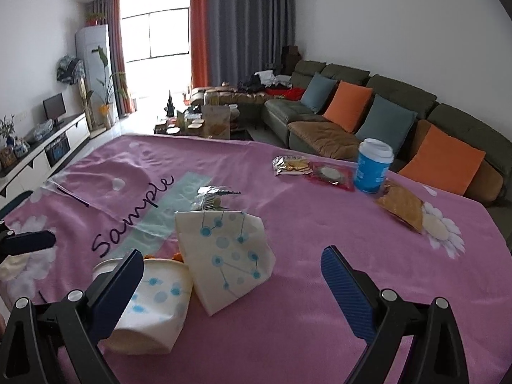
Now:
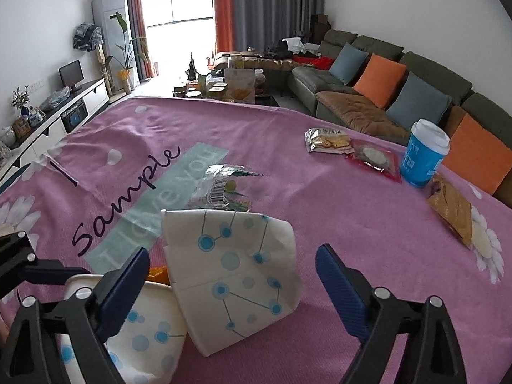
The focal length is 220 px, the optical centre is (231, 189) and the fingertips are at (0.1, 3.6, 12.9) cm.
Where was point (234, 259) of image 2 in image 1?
[225, 241]
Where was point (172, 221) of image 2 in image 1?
[182, 218]
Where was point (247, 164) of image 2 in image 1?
[228, 185]
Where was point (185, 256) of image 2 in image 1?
[192, 239]
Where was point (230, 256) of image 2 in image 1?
[222, 239]
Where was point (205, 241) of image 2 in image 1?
[205, 230]
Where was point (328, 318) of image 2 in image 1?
[297, 283]
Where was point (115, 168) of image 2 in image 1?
[120, 193]
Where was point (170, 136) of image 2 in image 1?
[164, 167]
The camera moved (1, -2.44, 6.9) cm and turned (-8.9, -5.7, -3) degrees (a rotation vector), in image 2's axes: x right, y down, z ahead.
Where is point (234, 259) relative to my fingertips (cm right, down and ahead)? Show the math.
Same point in image 1: (225, 241)
Lens distortion: small
With the camera's turn undone = (225, 241) rotated by (8.9, 5.7, 3) degrees = (245, 206)
Disparity in y = 206 - 259 = -53 px
Pixels from centre = 206 - 189 = 17 px
Depth = (focal length · move down - pixels from centre · move ahead) / disparity = (220 · (-2.44) - 17 · 6.9) / (-53) = (-536.8 - 117.3) / (-53) = -654.1 / (-53) = 12.3 cm
Right of the camera = (x - centre x) · depth / focal length = (234 - 231) · 12.3 / 220 = 0.2 cm
Down from the camera = (y - centre y) · depth / focal length = (259 - 189) · 12.3 / 220 = 3.9 cm
From the fingertips = (right, down, depth) - fingertips = (0.2, 3.9, 12.3) - (0.1, 3.6, 12.9) = (0.1, 0.3, -0.6) cm
If I closed now, would that point be between the fingertips? yes
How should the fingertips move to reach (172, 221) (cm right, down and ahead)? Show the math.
Same point in image 1: (182, 218)
Lens distortion: small
With the camera's turn undone = (182, 218) rotated by (8.9, 5.7, 3) degrees = (204, 181)
Disparity in y = 181 - 221 = -40 px
Pixels from centre = 181 - 189 = -8 px
Depth = (focal length · move down - pixels from centre · move ahead) / disparity = (220 · (-2.44) - (-8) · 6.9) / (-40) = (-536.8 - (-55.2)) / (-40) = -481.6 / (-40) = 12.0 cm
Right of the camera ≈ -3.4 cm
Down from the camera ≈ 1.8 cm
From the fingertips = (right, down, depth) - fingertips = (-3.4, 1.8, 12.0) - (0.1, 3.6, 12.9) = (-3.5, -1.8, -0.9) cm
If I closed now, would that point be between the fingertips? no
